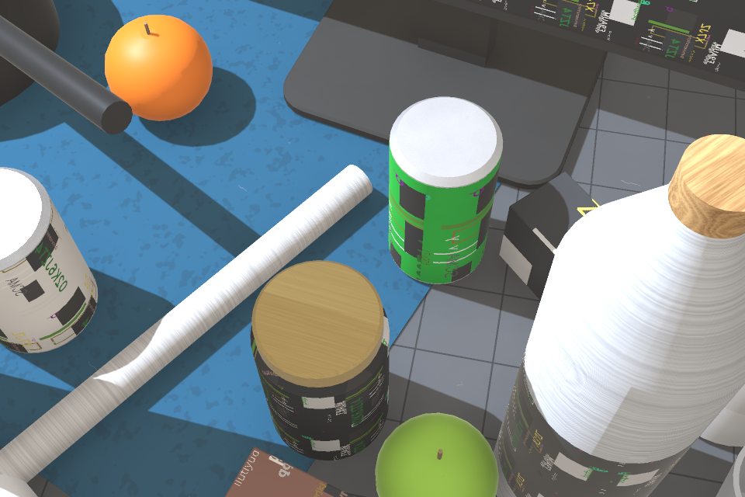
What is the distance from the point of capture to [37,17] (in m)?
0.698

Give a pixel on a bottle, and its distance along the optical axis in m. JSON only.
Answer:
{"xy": [633, 336], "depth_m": 0.330}

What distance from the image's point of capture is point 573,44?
72.1 centimetres

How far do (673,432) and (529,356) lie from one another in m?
0.070

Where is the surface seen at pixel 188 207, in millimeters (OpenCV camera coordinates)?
(-131, -29, 659)

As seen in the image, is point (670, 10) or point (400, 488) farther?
point (670, 10)

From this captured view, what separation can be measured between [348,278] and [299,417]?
0.082m

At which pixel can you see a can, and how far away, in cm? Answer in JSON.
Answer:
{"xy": [441, 187], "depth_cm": 52.3}

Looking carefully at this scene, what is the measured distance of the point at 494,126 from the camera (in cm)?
53.9

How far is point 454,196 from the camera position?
0.531m

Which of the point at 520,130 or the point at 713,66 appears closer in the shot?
the point at 713,66

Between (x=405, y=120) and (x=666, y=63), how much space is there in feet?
0.657

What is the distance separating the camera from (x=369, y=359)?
46.9 cm

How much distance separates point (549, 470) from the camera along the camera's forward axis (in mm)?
448

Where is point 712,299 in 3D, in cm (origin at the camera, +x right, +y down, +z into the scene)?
(11.5, 1.7, 31.5)

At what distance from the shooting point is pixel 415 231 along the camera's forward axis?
57.2 centimetres

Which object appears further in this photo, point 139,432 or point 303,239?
point 303,239

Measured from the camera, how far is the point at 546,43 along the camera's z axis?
2.367ft
